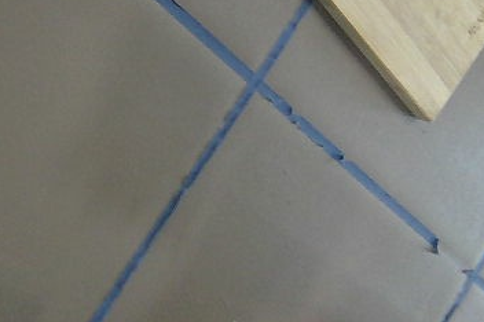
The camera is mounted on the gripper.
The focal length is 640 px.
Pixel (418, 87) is 1.5cm above the table.
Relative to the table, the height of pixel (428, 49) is 1.5cm.
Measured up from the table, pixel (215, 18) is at 0.0cm.
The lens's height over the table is 41.4cm.
